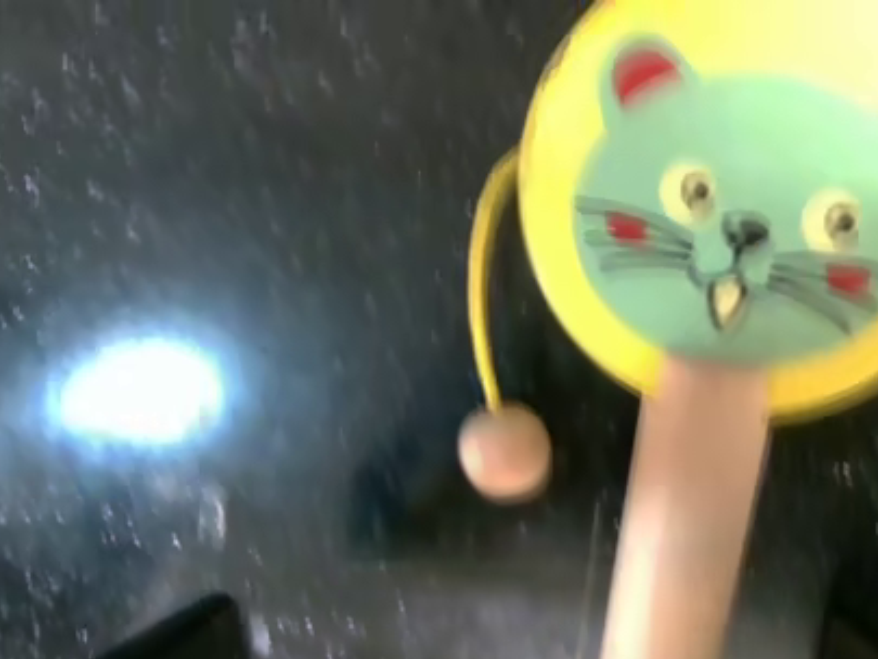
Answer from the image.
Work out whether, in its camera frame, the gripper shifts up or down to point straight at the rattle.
In the picture, up.

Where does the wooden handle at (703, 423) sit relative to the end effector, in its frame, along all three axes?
17 millimeters to the right, 37 millimeters up and 9 millimeters back, gripper frame.

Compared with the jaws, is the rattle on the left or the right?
It's right for the rattle.

